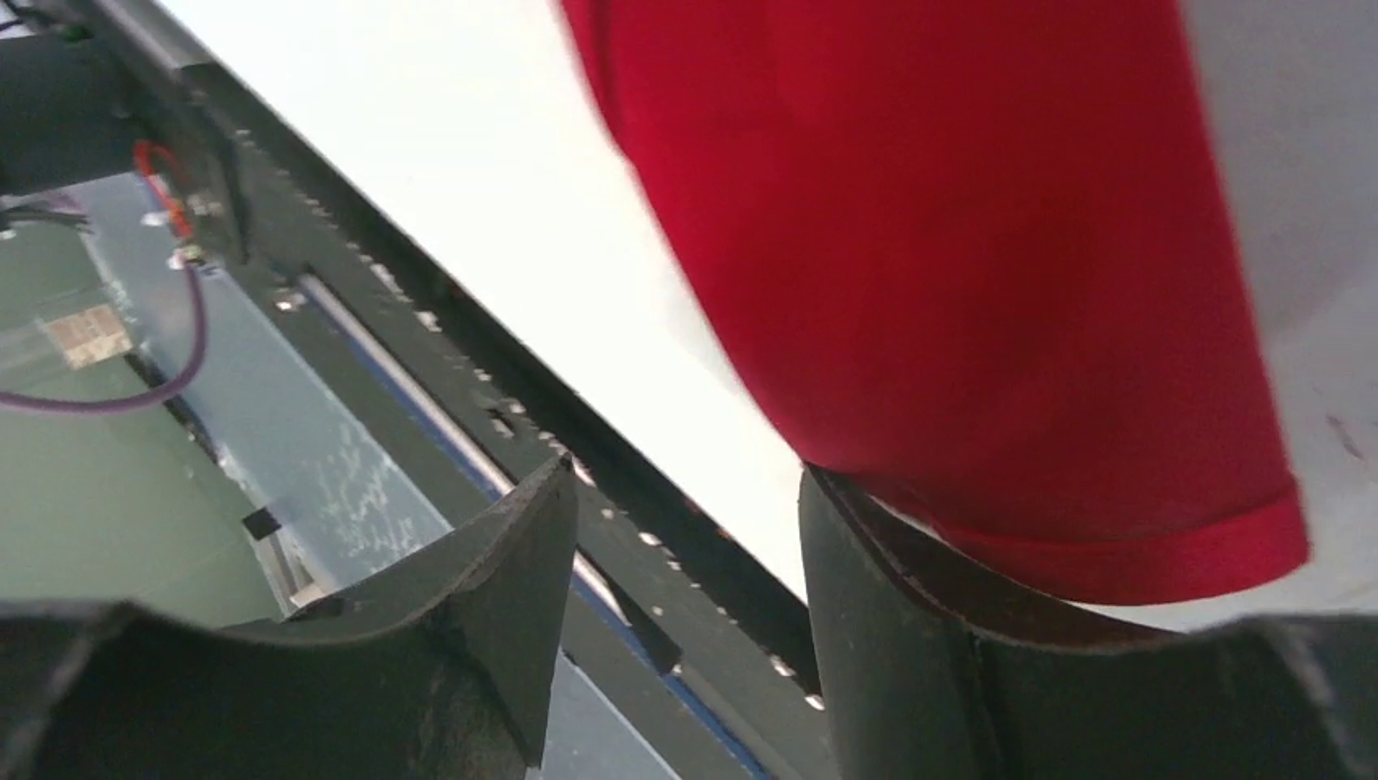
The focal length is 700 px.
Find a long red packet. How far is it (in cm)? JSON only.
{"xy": [925, 163], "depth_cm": 10.1}
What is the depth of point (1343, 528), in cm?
9.4
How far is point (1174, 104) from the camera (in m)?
0.082
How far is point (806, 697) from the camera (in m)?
0.200
